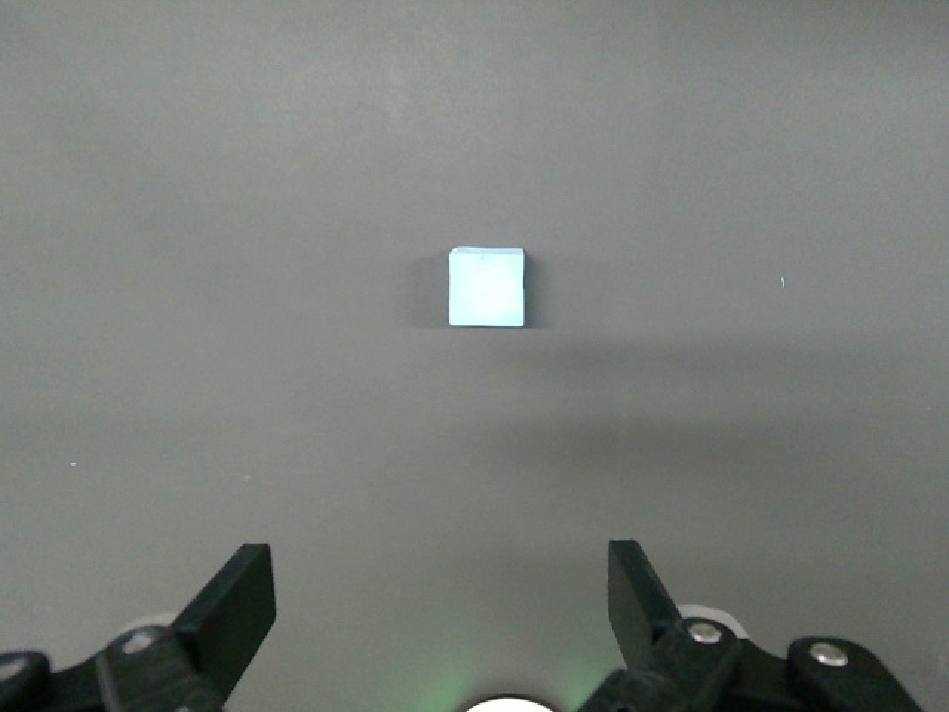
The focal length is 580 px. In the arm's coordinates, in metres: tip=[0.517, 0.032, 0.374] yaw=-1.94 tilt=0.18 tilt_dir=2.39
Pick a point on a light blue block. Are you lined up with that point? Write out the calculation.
Light blue block: at (485, 275)
Going straight down, the gripper lands at: (495, 326)
Error right in the picture ≈ -0.006 m
Error up in the picture ≈ 0.052 m
Picture right, in the arm's axes = (cos(yaw), sin(yaw)) = (cos(-1.94), sin(-1.94)) = (-0.361, -0.933)
Picture up, in the arm's axes = (-sin(yaw), cos(yaw)) = (0.933, -0.361)
Move = error right × picture right + error up × picture up = -0.006 × (-0.361, -0.933) + 0.052 × (0.933, -0.361) = (0.051, -0.013) m
New position = tip + move = (0.517, 0.032) + (0.051, -0.013) = (0.568, 0.019) m
Distance to move = √(0.051² + (-0.013)²) = 0.053 m
Lined up (within 0.02 m)? 0.053 ≥ 0.02, so no
